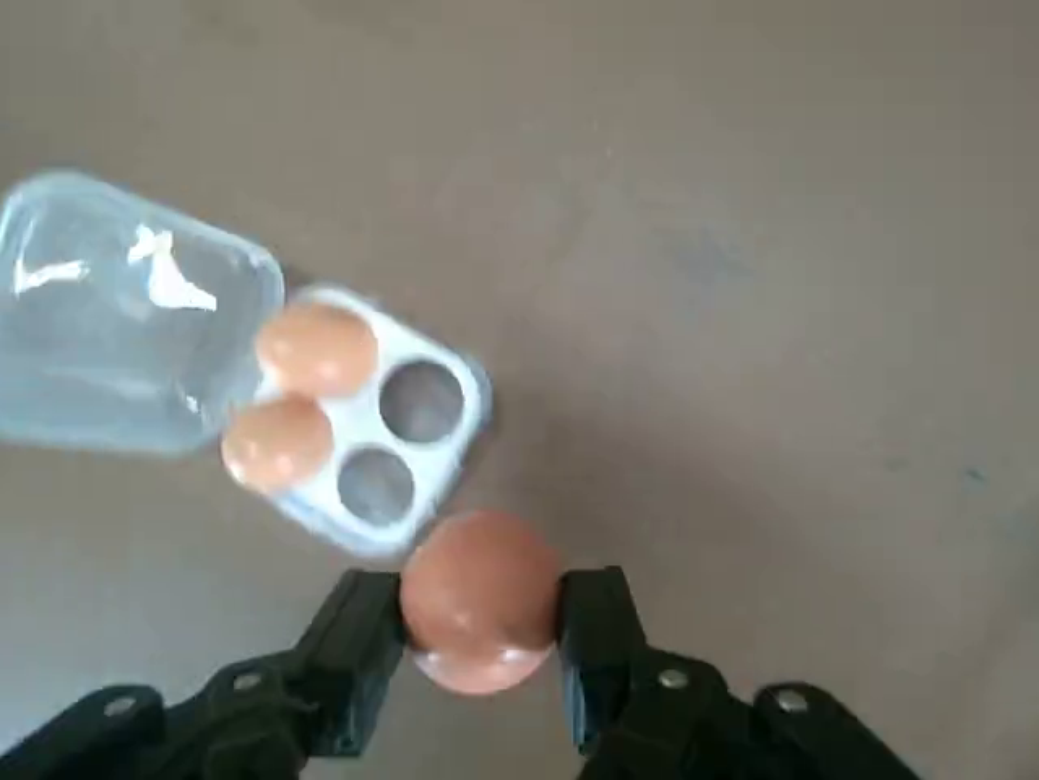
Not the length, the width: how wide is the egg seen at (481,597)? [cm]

3.1 cm

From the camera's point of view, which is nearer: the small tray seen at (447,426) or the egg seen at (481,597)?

The egg

